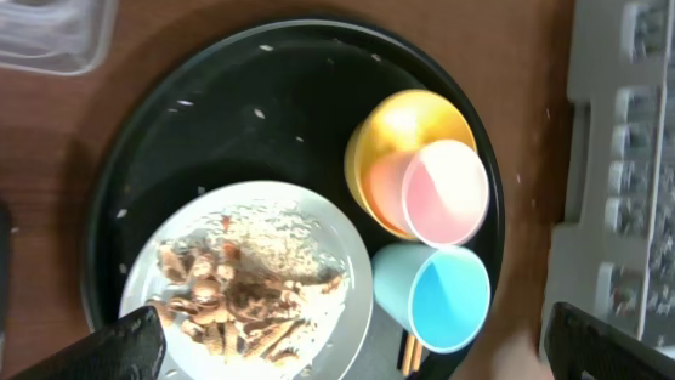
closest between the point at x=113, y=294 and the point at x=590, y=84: The point at x=113, y=294
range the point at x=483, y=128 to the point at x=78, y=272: 36 centimetres
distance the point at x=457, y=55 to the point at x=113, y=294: 36 centimetres
